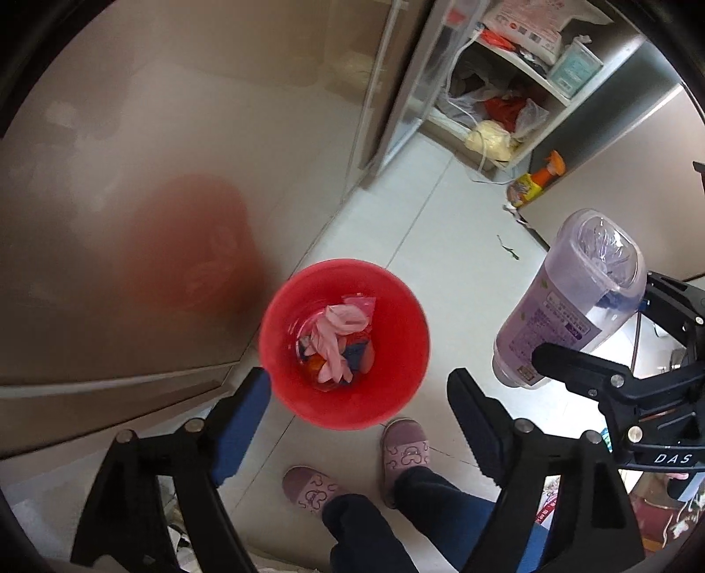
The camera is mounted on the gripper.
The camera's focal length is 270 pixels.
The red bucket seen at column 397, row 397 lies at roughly 333 millimeters from the camera.
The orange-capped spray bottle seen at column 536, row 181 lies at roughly 583 millimeters from the camera.
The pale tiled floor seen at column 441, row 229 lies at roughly 637 millimeters from the camera.
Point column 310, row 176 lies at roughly 293 millimeters from the camera.
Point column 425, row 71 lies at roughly 349 millimeters from the camera.
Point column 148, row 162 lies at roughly 83 millimeters from the camera.
